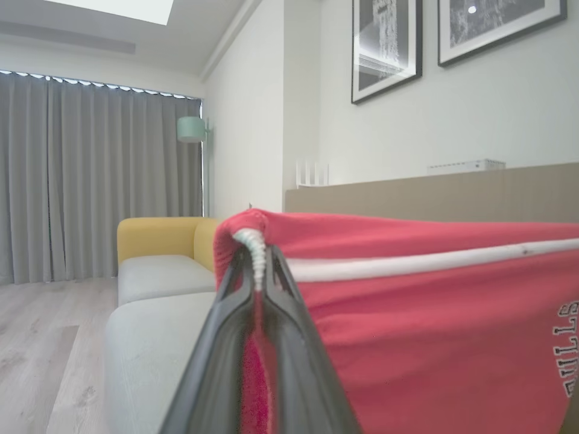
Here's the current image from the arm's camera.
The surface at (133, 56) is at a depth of 290 centimetres.
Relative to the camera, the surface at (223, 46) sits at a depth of 265 centimetres.
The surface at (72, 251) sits 275 centimetres from the camera.
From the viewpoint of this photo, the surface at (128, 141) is 303 centimetres away.
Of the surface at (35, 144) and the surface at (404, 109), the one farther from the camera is the surface at (35, 144).
